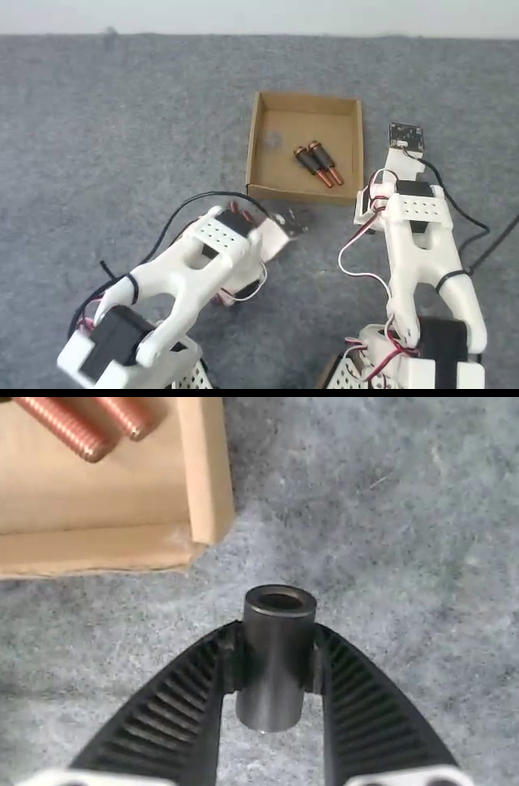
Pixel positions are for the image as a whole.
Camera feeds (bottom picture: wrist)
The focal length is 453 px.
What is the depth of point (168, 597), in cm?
15.2
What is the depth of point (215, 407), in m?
0.121
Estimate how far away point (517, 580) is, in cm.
14.5
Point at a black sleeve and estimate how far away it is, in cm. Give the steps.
Position in the image: (274, 680)
Edges: (274, 732), (278, 585)
Size in pixels = √((278 − 274)² + (732 − 585)²) = 147 px
Actual size ≈ 4.0 cm
Distance from the camera = focal length × actual size ÷ size in pixels = 453 × 4.0 ÷ 147 = 12.3 cm
